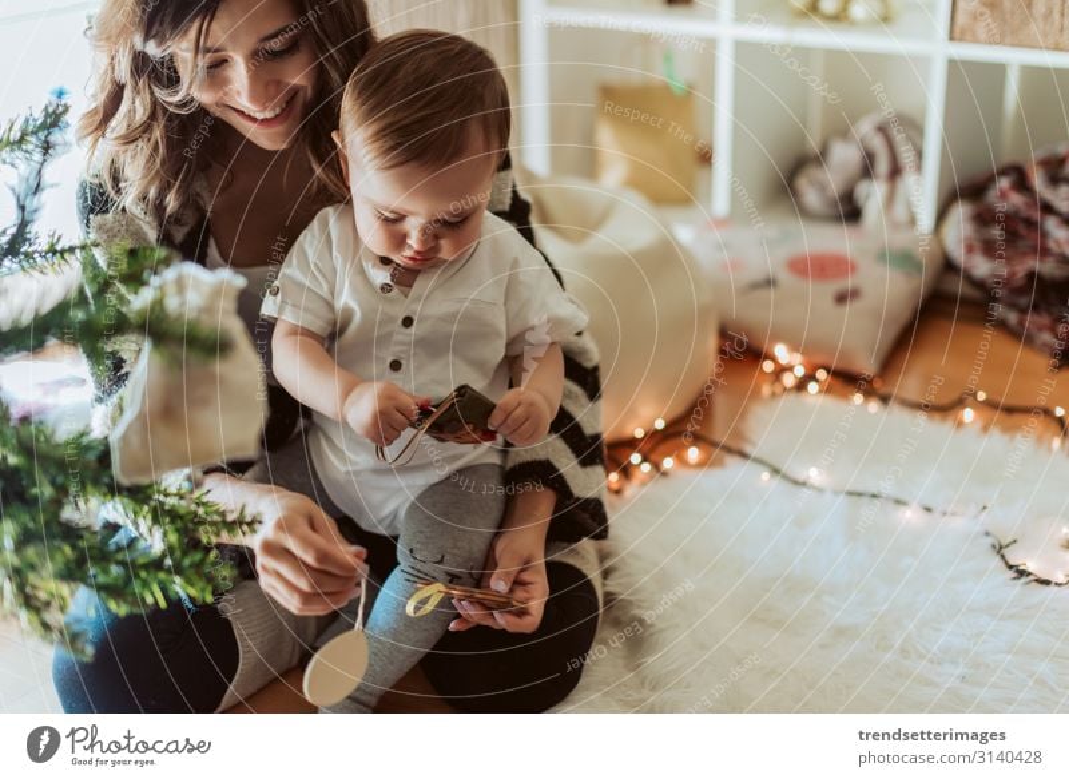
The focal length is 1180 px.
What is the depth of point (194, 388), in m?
0.676
